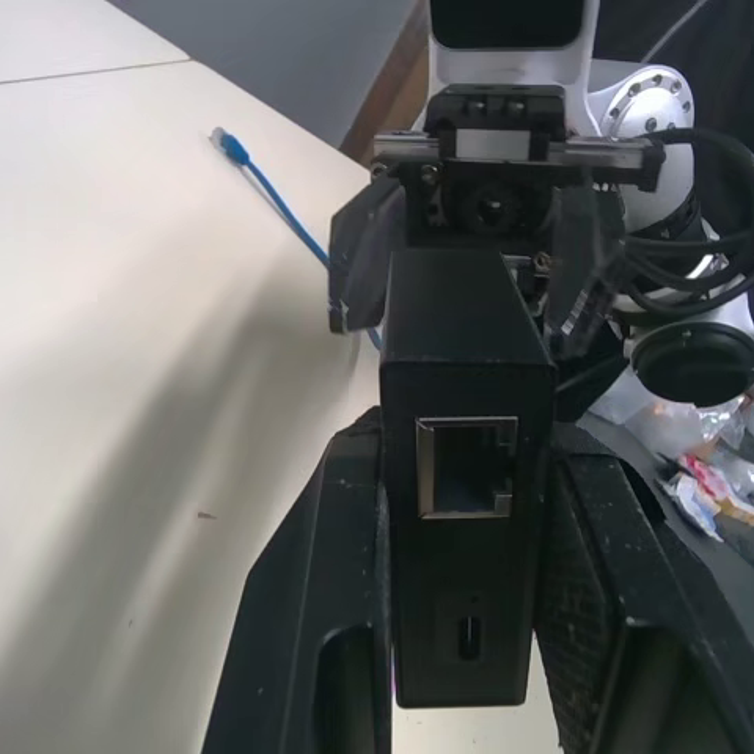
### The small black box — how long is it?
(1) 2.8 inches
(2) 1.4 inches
1

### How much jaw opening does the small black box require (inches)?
0.7 inches.

